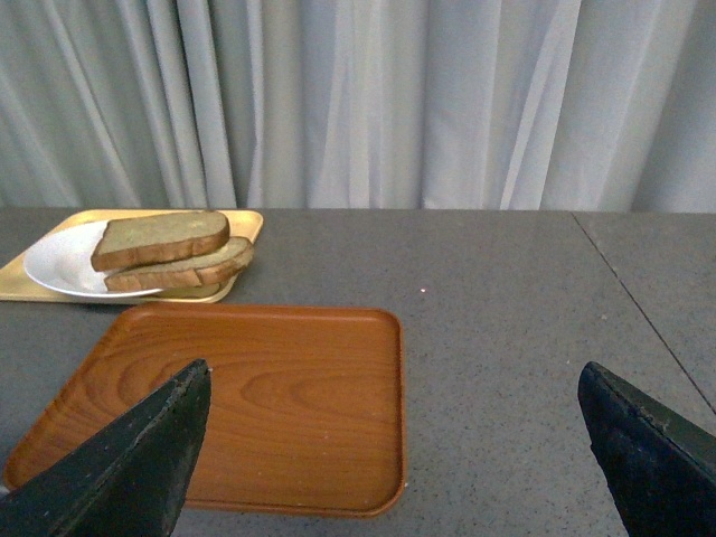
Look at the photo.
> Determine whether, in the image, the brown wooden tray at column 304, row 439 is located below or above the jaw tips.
below
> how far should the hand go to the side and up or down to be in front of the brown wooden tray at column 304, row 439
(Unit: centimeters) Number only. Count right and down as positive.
[-5.3, 23.1]
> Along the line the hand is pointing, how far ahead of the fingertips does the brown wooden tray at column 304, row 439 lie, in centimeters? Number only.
17.2
